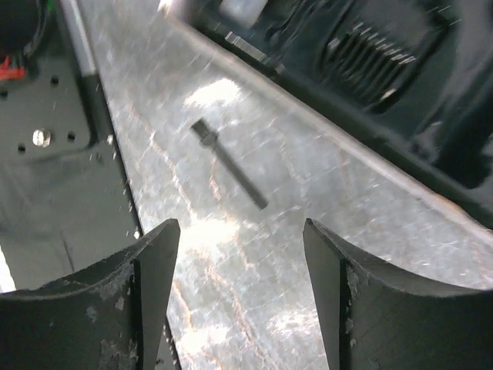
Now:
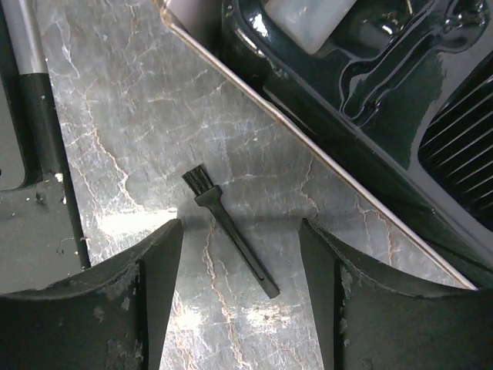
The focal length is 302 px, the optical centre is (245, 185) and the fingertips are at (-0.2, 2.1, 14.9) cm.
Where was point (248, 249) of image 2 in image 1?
[241, 175]
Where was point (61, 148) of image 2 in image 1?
[109, 121]
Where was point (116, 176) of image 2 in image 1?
[147, 133]
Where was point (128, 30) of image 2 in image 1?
[147, 37]
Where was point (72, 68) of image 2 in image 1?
[114, 67]
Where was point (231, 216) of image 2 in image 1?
[226, 152]
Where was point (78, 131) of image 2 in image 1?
[120, 105]
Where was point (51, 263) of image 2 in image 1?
[107, 201]
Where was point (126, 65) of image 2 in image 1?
[148, 59]
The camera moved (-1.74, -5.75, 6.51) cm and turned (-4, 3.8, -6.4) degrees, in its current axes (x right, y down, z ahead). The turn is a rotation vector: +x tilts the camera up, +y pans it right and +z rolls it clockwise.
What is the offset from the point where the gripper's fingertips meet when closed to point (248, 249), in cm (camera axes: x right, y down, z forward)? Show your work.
Same point in image 1: (241, 175)
Lens distortion: small
Without the rotation = (241, 175) rotated by (4, -3.8, 6.4) degrees = (223, 152)
Shift in y = 152 - 249 = -97 px
Pixels from centre = 152 - 185 = -33 px
Depth = (focal length * move down - pixels from centre * move ahead) / shift = (302 * (-5.75) - (-33) * 6.51) / (-97) = (-1736.5 - (-214.83)) / (-97) = -1521.67 / (-97) = 15.7 cm
Right of the camera = (x - centre x) * depth / focal length = (248 - 245) * 15.7 / 302 = 0.2 cm
Down from the camera = (y - centre y) * depth / focal length = (249 - 185) * 15.7 / 302 = 3.3 cm
From the fingertips = (right, down, depth) - fingertips = (0.2, 3.3, 15.7) - (-0.2, 2.1, 14.9) = (0.4, 1.2, 0.8) cm
Would closing now pinch that exact spot? maybe
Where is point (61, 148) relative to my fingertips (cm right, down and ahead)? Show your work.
Same point in image 1: (109, 121)
Lens distortion: small
Without the rotation = (109, 121) rotated by (4, -3.8, 6.4) degrees = (91, 79)
Shift in y = 79 - 148 = -69 px
Pixels from centre = 79 - 185 = -106 px
Depth = (focal length * move down - pixels from centre * move ahead) / shift = (302 * (-5.75) - (-106) * 6.51) / (-69) = (-1736.5 - (-690.06)) / (-69) = -1046.44 / (-69) = 15.2 cm
Right of the camera = (x - centre x) * depth / focal length = (61 - 245) * 15.2 / 302 = -9.3 cm
Down from the camera = (y - centre y) * depth / focal length = (148 - 185) * 15.2 / 302 = -1.9 cm
From the fingertips = (right, down, depth) - fingertips = (-9.3, -1.9, 15.2) - (-0.2, 2.1, 14.9) = (-9.1, -4.0, 0.3) cm
Would closing now pinch that exact spot? no
